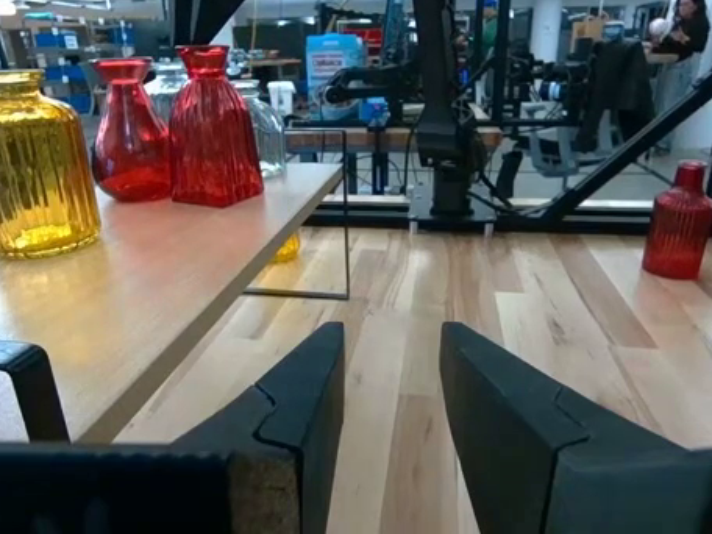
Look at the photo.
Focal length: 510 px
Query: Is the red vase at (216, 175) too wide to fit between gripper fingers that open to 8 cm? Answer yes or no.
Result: no
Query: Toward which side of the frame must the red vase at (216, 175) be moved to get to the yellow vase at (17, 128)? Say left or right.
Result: left
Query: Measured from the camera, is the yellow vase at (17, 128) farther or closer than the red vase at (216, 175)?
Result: closer
